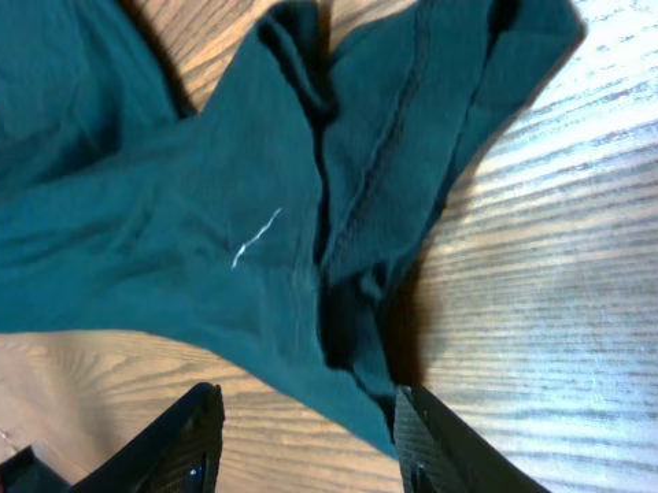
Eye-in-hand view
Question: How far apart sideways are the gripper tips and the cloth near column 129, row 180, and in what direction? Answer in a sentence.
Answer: For the fingers to line up with the cloth near column 129, row 180, the hand should shift 9.2 cm left.

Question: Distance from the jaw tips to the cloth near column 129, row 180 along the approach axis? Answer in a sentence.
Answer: Looking down the gripper's axis, the fingertips are behind the cloth near column 129, row 180 by 14.9 cm.

